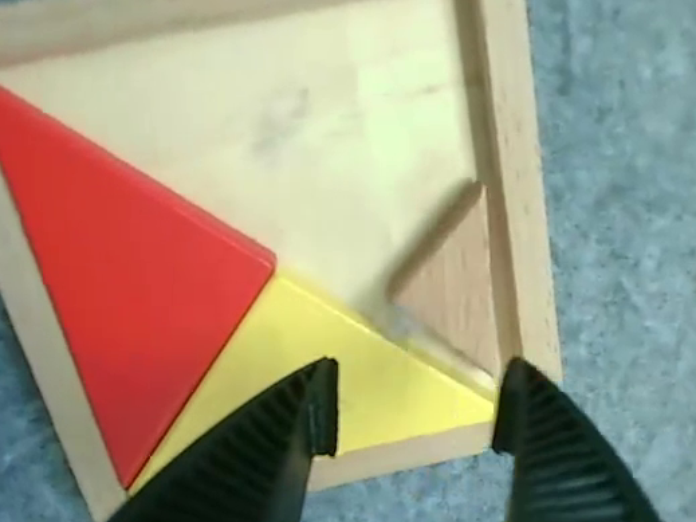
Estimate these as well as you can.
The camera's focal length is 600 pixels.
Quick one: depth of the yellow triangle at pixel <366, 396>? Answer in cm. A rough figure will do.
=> 14 cm.
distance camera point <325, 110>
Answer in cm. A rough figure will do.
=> 13 cm.
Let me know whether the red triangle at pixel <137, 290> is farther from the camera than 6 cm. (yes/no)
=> Yes.
